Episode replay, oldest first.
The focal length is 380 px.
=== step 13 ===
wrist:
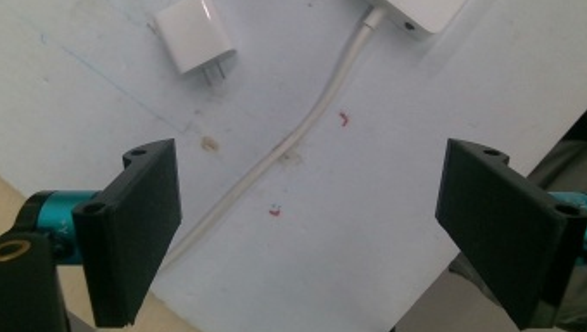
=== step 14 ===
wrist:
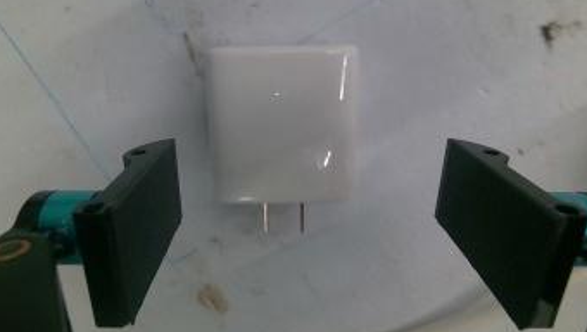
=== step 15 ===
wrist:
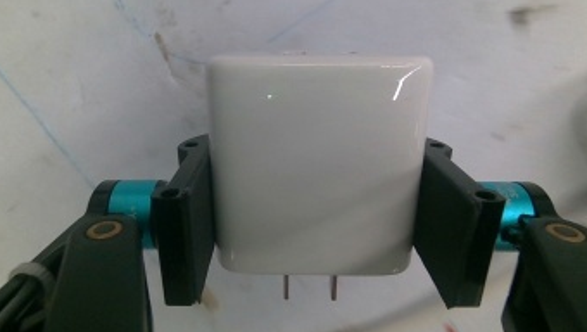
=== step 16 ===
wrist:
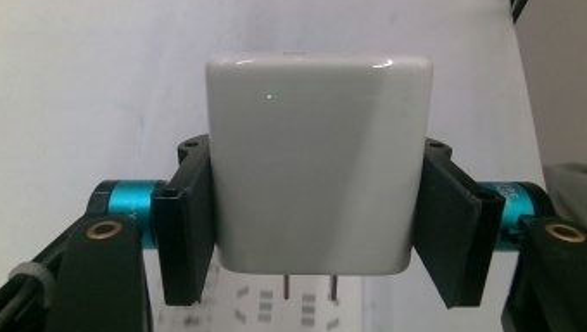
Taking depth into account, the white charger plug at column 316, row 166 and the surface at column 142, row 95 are 27.6 cm apart.
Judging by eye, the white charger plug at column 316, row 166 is 7.7 cm from the camera.
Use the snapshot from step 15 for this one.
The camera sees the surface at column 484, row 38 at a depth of 13.4 cm.
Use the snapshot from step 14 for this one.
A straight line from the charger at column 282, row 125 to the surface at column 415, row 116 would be 5.6 cm long.
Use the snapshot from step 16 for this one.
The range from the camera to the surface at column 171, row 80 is 31.6 cm.
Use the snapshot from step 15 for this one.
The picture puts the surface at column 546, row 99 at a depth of 14.1 cm.
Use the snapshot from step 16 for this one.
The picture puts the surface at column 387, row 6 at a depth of 33.5 cm.
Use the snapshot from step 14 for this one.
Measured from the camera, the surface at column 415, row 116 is 14.0 cm away.
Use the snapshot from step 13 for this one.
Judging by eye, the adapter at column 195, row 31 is 27.1 cm from the camera.
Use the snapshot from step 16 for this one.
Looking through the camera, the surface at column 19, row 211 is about 27.9 cm away.
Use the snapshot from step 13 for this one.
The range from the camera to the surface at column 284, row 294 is 33.1 cm.
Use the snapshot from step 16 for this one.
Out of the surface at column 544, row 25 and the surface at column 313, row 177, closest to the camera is the surface at column 313, row 177.
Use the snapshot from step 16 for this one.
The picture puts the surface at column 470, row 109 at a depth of 29.7 cm.
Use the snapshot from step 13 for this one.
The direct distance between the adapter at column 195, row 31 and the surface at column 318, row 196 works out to 16.1 cm.
